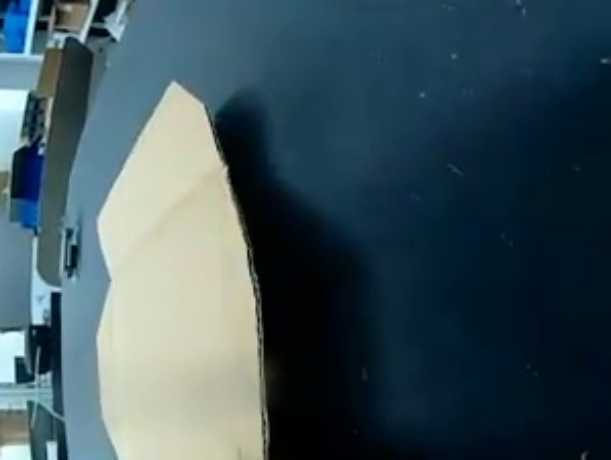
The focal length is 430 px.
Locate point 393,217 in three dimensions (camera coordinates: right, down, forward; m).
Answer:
(0.019, -0.003, 0.094)

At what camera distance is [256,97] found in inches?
5.87

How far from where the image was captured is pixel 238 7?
17.1 cm

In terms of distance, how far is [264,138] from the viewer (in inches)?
5.61

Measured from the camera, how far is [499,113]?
0.07m

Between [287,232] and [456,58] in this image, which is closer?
[456,58]

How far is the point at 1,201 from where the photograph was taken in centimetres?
260.8

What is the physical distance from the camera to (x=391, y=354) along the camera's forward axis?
9.0 cm

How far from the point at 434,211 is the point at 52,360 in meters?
1.43

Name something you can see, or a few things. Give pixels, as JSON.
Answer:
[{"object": "cardboard", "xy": [180, 277]}]

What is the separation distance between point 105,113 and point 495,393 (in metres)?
0.47

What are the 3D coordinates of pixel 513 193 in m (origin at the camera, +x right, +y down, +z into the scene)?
(0.038, -0.008, 0.071)

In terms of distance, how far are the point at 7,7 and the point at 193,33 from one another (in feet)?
11.17

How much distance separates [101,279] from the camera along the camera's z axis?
366mm

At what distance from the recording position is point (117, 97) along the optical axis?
0.38m

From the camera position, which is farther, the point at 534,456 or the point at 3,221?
the point at 3,221

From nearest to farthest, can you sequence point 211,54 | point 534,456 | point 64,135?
1. point 534,456
2. point 211,54
3. point 64,135

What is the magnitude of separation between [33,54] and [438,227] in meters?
3.82
